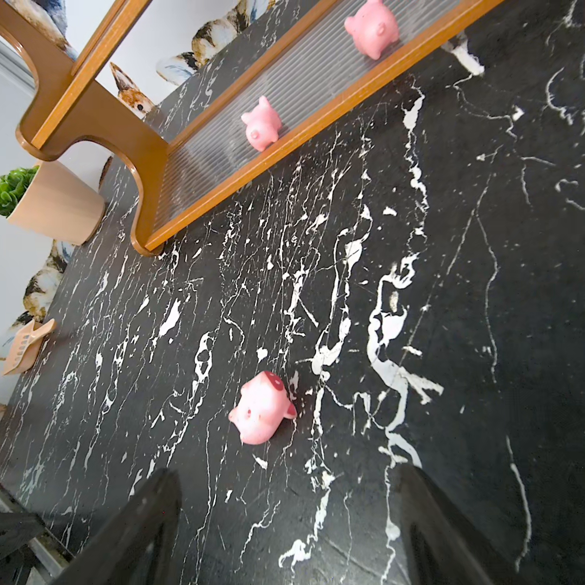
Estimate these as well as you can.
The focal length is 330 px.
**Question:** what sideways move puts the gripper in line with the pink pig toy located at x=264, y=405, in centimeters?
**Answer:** left: 1.6cm

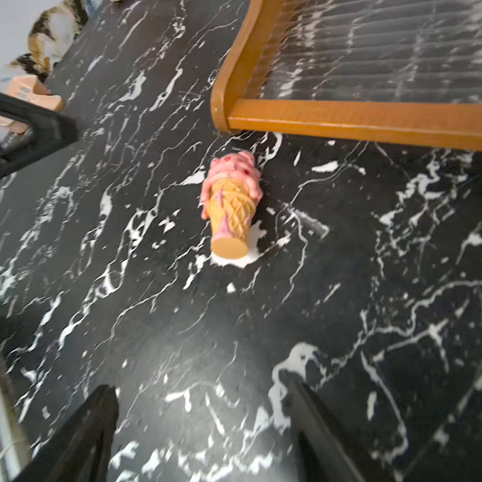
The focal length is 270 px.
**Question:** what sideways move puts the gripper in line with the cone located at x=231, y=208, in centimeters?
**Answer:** right: 1.5cm

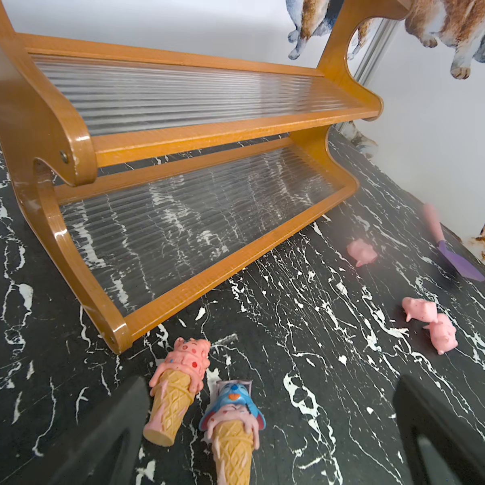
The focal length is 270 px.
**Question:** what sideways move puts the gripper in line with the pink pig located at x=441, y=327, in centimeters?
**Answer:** right: 23.2cm

